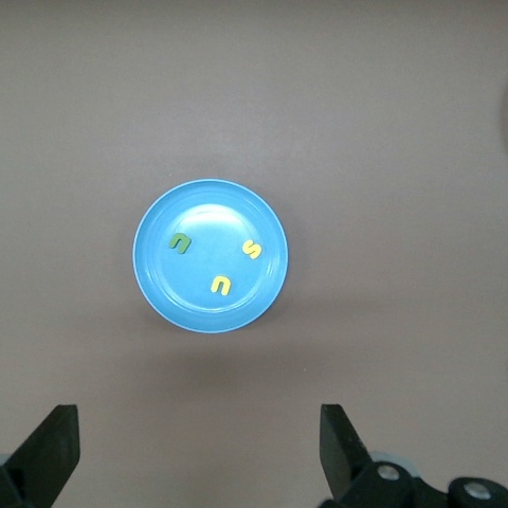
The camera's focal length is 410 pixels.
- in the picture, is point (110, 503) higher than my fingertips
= no
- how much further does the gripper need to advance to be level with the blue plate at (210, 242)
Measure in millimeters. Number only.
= 386
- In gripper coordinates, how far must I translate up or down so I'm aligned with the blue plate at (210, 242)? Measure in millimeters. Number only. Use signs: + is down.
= -50
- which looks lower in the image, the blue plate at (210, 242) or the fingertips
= the fingertips
